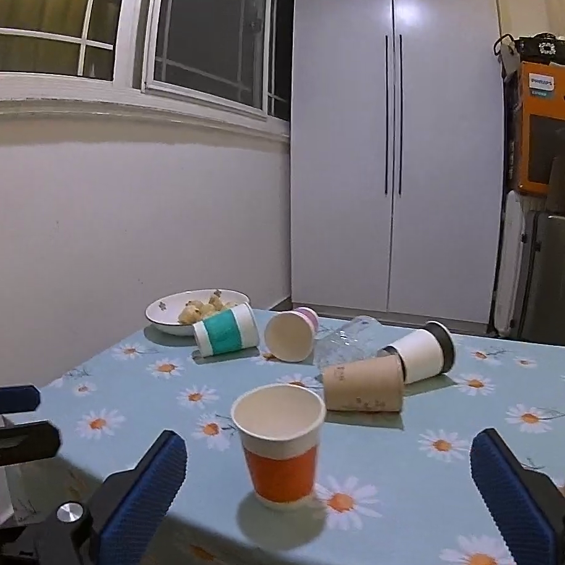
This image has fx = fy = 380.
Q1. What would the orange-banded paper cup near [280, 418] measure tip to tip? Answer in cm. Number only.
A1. 10.6

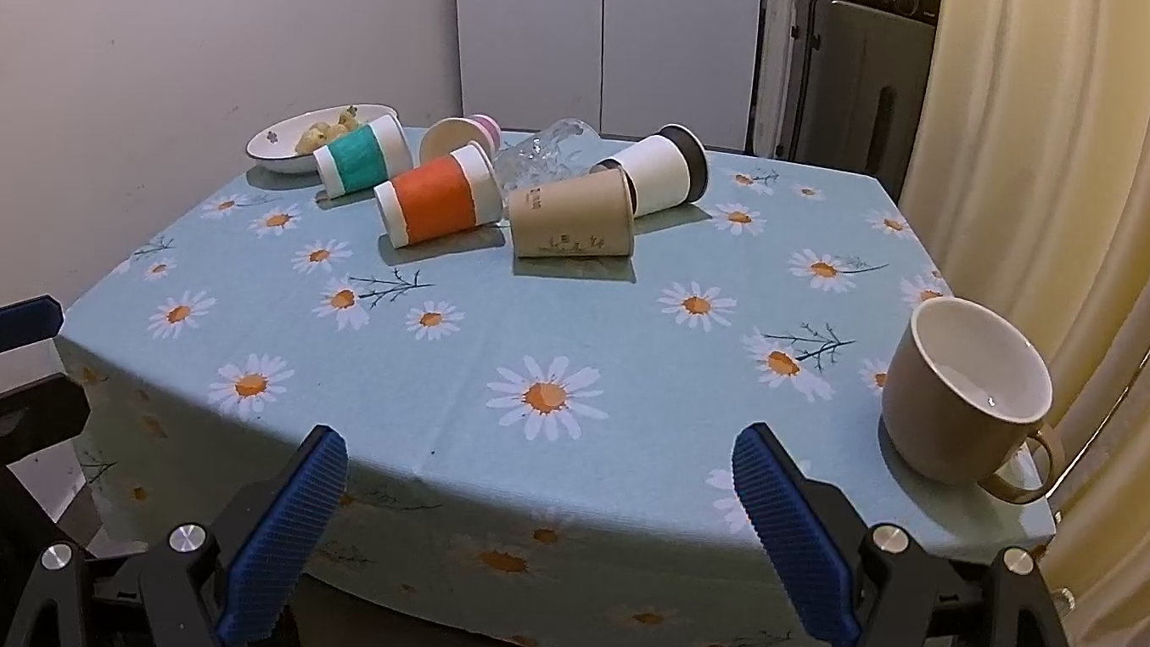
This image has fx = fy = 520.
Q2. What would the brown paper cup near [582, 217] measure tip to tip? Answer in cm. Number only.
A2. 8.8

